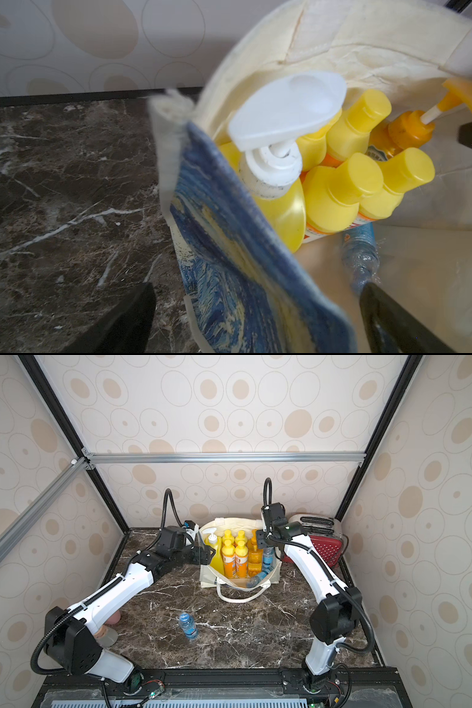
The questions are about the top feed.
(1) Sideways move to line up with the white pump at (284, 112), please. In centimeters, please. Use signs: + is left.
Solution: -0.9
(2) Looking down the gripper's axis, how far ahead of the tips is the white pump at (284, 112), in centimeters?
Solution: 1.2
